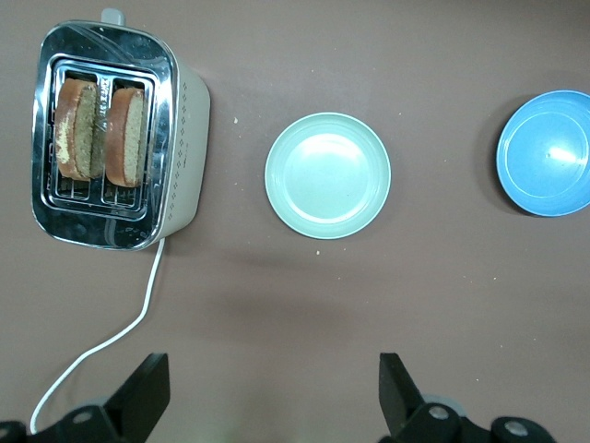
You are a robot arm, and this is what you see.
**quick one: x, y, z of the slice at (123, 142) from the camera in centimeters? axes x right, y up, z backward.**
(-18.0, 8.6, -36.6)

**Report x, y, z in centimeters for the toaster, relative to the camera, with axes x right, y up, z backward.**
(-23.3, 1.5, -40.7)

